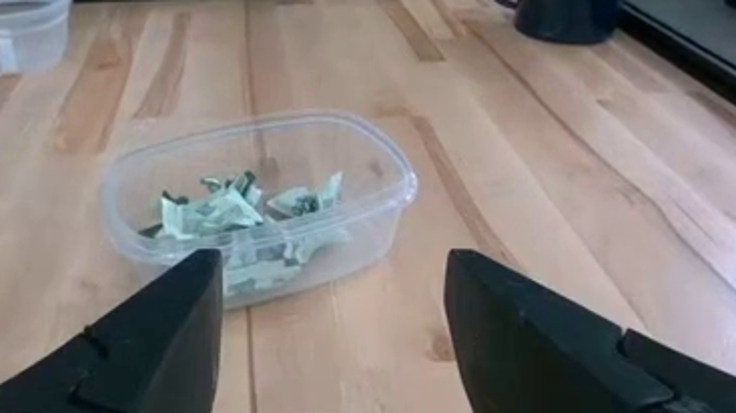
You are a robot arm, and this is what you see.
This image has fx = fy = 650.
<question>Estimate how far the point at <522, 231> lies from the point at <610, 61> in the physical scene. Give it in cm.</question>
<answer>27.2 centimetres.</answer>
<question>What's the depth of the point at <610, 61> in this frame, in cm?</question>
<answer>56.4 centimetres.</answer>
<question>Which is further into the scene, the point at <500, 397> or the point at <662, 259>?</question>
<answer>The point at <662, 259>.</answer>
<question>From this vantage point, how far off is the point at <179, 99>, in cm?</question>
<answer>47.2 centimetres.</answer>
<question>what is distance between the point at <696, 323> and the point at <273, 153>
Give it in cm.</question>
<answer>23.4 centimetres.</answer>
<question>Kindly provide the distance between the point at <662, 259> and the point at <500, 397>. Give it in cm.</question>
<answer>28.9 centimetres.</answer>
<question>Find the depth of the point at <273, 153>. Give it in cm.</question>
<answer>39.1 centimetres.</answer>
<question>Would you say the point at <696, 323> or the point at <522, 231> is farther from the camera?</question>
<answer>The point at <522, 231>.</answer>
